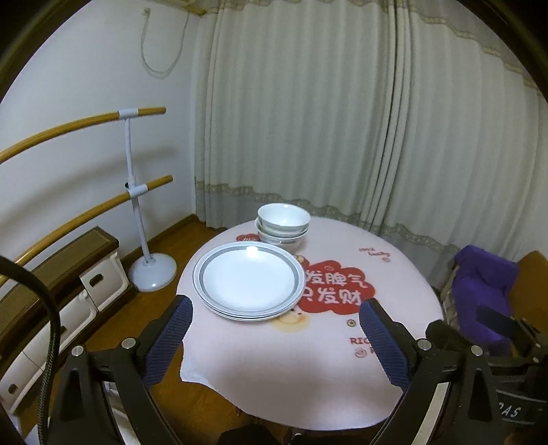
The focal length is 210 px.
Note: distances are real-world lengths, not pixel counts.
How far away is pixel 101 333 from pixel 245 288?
45.67 inches

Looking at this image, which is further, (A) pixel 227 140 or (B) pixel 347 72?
(A) pixel 227 140

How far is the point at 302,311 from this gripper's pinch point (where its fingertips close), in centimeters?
25.8

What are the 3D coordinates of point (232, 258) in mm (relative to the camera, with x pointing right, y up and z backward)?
(-81, -41, -439)

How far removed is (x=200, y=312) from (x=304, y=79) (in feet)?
4.336

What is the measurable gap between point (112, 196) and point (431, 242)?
212.8cm

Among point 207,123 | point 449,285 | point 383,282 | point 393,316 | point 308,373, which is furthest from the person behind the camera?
point 207,123

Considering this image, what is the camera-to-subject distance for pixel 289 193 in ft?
4.786

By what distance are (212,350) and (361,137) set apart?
4.090ft

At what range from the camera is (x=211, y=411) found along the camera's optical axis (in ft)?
2.145

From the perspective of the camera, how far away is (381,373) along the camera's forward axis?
25.2cm

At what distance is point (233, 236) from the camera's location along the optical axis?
560mm

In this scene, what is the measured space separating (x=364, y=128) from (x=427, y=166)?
449 mm

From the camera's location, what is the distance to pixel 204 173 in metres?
1.621

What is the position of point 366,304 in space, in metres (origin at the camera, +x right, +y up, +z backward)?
(0.049, -0.034, -0.100)

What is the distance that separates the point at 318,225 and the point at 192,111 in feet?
4.975

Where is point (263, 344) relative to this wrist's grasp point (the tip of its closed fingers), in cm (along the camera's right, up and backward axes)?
(-1.3, -12.8, -17.0)

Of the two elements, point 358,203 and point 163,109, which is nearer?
point 163,109

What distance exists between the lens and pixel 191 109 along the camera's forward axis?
1442mm

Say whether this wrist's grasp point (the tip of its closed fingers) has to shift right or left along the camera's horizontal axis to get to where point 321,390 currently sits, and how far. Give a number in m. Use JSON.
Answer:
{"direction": "right", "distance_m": 0.069}

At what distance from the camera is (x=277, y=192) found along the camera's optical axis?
1.489m

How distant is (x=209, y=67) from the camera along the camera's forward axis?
1139 mm

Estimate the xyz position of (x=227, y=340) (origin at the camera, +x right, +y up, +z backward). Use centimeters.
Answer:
(-6.8, -15.7, -30.0)

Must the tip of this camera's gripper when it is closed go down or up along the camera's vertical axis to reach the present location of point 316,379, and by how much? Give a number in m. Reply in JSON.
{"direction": "down", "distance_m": 0.166}

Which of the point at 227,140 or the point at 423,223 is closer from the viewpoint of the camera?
the point at 423,223

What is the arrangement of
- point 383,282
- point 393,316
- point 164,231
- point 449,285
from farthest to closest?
point 164,231
point 449,285
point 383,282
point 393,316

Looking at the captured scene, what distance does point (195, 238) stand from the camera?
67.23 inches
